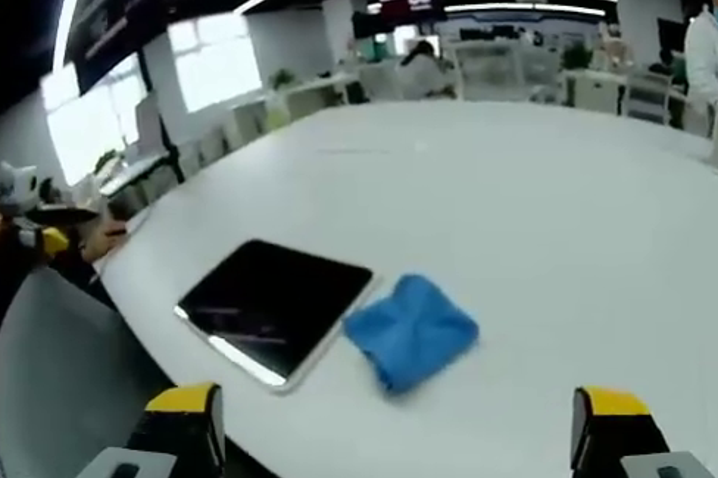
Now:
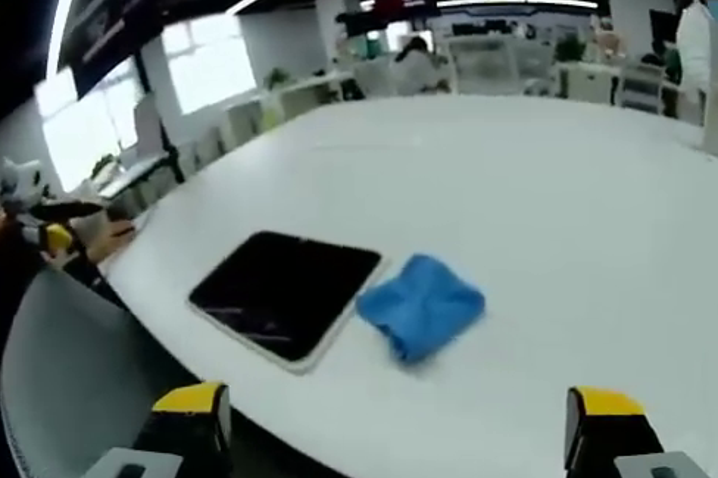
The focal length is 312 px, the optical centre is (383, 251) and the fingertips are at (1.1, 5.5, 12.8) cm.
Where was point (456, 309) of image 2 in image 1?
[448, 336]
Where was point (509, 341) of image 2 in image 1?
[502, 371]
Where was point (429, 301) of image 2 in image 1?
[421, 325]
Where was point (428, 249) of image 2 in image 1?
[420, 267]
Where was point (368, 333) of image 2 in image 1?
[355, 356]
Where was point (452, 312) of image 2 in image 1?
[443, 339]
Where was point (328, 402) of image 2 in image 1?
[311, 426]
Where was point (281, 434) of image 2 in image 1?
[262, 457]
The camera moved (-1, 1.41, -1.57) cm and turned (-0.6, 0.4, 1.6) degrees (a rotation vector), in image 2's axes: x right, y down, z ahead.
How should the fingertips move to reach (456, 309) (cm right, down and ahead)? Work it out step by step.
Same point in image 1: (448, 336)
Lens distortion: small
With the camera's turn undone = (448, 336) rotated by (0.6, -0.4, -1.6) degrees = (448, 331)
Disparity in y = 331 - 309 = 22 px
Pixels from centre = 331 - 251 = 80 px
Depth = (focal length * move down - pixels from centre * move ahead) / disparity = (312 * 1.41 - 80 * (-1.57)) / 22 = (439.92 - (-125.6)) / 22 = 565.52 / 22 = 25.7 cm
Right of the camera ~ 6.2 cm
Down from the camera ~ 5.0 cm
From the fingertips = (right, down, depth) - fingertips = (6.2, 5.0, 25.7) - (1.1, 5.5, 12.8) = (5.1, -0.5, 12.9) cm
Between the fingers? no
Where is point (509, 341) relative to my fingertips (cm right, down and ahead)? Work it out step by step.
Same point in image 1: (502, 371)
Lens distortion: too large to triangulate
Depth by eye ~ 23.6 cm
Right of the camera ~ 10.4 cm
Down from the camera ~ 7.5 cm
From the fingertips = (right, down, depth) - fingertips = (10.4, 7.5, 23.6) - (1.1, 5.5, 12.8) = (9.3, 2.0, 10.8) cm
Between the fingers? no
